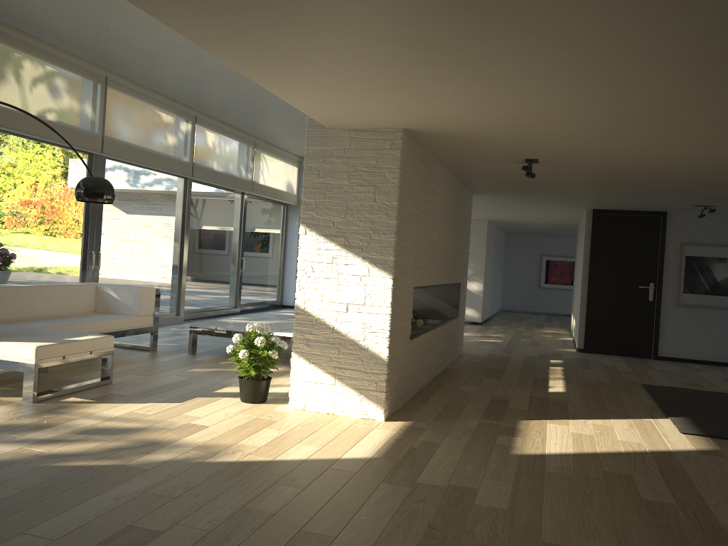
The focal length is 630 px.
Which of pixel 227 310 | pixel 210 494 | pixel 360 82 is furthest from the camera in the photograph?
pixel 227 310

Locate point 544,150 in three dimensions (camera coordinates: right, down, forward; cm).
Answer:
(133, -84, 463)

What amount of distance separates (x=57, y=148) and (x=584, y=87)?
18.6ft

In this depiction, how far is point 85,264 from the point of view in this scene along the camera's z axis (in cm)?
715

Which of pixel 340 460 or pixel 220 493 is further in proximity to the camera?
pixel 340 460

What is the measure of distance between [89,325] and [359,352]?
2697 millimetres

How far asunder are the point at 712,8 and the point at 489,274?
34.9 ft

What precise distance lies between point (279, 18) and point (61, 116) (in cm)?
514

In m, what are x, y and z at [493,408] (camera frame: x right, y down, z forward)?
(0.98, 1.09, 4.80)

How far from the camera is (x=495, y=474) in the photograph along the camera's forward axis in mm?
3258

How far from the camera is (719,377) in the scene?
23.4ft

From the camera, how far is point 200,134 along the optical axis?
9167 millimetres

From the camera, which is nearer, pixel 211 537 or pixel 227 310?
pixel 211 537

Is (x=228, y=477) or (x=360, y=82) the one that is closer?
(x=228, y=477)

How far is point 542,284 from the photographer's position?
51.4ft

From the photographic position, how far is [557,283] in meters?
15.6

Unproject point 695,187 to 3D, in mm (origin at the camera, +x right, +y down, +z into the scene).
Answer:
(3142, -735, 5973)

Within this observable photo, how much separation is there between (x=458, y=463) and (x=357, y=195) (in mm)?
1847

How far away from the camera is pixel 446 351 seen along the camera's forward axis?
651cm

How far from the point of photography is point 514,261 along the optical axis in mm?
15882

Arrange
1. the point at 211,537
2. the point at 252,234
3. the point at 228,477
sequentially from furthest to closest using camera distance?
the point at 252,234 > the point at 228,477 > the point at 211,537

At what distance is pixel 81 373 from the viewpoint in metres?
5.11

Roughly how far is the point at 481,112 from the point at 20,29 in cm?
481
